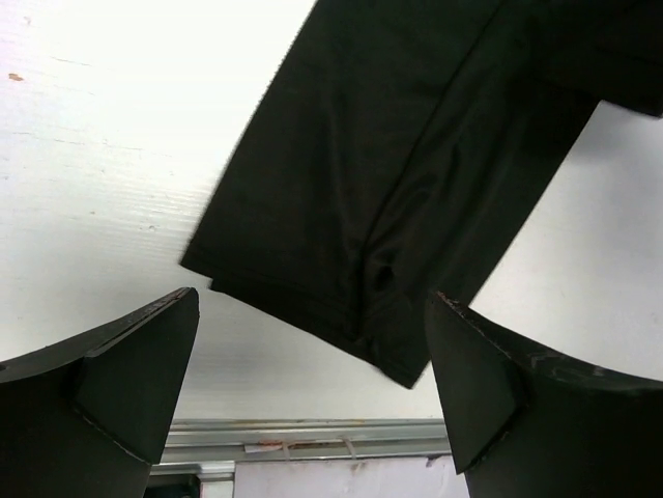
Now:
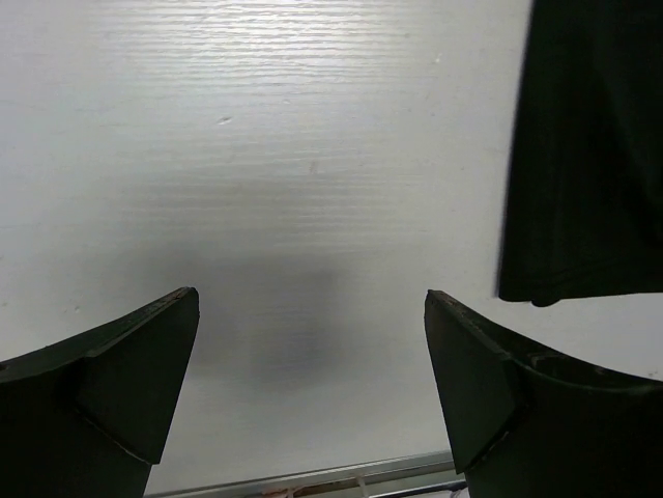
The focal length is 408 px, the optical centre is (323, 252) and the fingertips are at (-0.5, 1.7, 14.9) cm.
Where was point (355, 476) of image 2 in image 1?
[343, 439]
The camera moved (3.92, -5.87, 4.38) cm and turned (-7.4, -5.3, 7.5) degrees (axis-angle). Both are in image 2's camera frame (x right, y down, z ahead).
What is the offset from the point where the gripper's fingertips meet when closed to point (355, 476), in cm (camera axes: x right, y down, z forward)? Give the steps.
Same point in image 1: (343, 439)
Lens distortion: small
With the camera's turn undone = (343, 439) rotated by (7.4, 5.3, -7.5) degrees = (399, 374)
Parallax in y = 374 - 476 = -102 px
Pixels from centre = 374 - 252 = 122 px
Depth = (focal length * move down - pixels from centre * move ahead) / parallax = (408 * (-5.87) - 122 * 4.38) / (-102) = (-2394.96 - 534.36) / (-102) = -2929.32 / (-102) = 28.7 cm
Right of the camera = (x - centre x) * depth / focal length = (355 - 323) * 28.7 / 408 = 2.3 cm
Down from the camera = (y - centre y) * depth / focal length = (476 - 252) * 28.7 / 408 = 15.8 cm
From the fingertips = (right, down, depth) - fingertips = (2.3, 15.8, 28.7) - (-0.5, 1.7, 14.9) = (2.8, 14.1, 13.8) cm
Between the fingers? no
